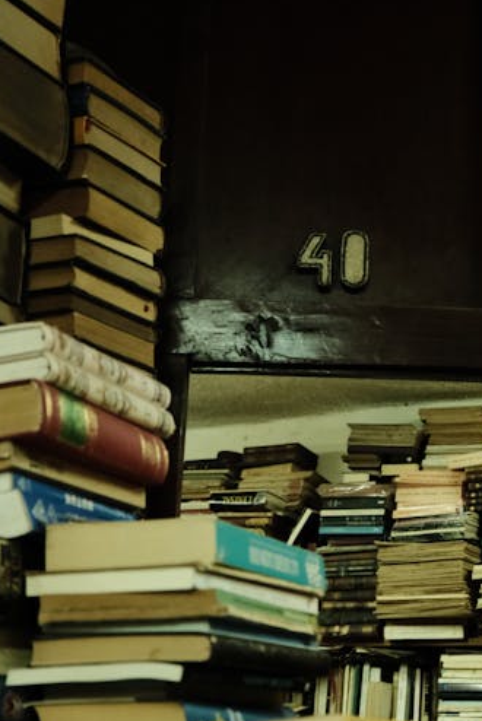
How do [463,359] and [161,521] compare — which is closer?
[161,521]

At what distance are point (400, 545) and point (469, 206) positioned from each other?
2081mm

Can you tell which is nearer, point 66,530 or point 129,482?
point 66,530

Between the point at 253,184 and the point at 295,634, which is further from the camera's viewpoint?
the point at 253,184

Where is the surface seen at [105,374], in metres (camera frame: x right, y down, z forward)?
(-0.22, 0.02, 2.25)

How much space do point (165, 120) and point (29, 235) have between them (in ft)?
2.13

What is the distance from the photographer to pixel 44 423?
2.04 meters

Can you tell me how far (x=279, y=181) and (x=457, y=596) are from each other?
215 centimetres

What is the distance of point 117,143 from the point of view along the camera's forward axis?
9.81 feet

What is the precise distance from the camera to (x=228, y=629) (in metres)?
1.93

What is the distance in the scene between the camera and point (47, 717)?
1971mm

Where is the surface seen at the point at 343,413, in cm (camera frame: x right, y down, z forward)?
(45, 23, 604)

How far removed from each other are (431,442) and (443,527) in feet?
1.40

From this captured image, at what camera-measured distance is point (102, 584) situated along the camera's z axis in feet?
6.37

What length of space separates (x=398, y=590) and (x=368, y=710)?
0.46 m

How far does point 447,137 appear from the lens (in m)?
3.43

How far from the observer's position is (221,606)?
1.88m

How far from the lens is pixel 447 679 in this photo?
5.01 metres

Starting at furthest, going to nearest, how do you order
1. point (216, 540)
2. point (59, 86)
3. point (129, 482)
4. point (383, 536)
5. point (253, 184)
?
point (383, 536), point (253, 184), point (59, 86), point (129, 482), point (216, 540)

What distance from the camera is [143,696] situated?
1.91 metres

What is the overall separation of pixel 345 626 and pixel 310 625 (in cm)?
313

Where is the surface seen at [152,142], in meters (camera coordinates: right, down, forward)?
(-0.20, -0.49, 3.13)

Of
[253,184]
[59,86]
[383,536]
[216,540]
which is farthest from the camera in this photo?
[383,536]
